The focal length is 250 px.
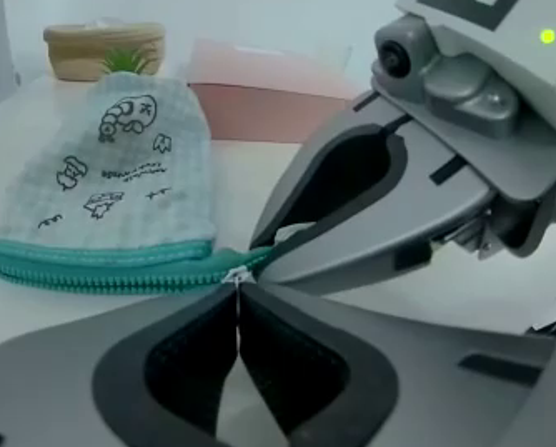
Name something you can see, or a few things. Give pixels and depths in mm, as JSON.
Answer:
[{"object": "teal zipper", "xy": [105, 271], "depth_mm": 106}]

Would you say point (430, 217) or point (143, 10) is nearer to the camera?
point (430, 217)

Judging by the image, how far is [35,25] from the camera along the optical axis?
0.890 ft

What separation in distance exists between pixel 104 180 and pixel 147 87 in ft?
0.249

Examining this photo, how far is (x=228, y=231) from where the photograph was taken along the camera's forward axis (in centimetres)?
16.5

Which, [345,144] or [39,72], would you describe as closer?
[345,144]

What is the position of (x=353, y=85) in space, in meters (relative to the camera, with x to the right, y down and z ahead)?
(0.106, -0.176, 0.298)

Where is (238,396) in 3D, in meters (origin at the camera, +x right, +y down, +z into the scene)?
(-0.014, 0.076, 0.103)

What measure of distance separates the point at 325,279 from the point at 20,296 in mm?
151

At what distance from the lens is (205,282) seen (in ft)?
0.431

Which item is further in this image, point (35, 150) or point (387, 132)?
point (35, 150)

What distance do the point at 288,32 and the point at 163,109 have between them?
0.554m

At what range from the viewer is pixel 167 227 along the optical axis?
129 mm

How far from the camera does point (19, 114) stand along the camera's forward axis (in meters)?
0.193

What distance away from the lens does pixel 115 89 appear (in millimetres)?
147

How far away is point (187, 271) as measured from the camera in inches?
5.05

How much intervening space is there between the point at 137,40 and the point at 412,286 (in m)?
0.466

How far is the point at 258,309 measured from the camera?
9.6 centimetres
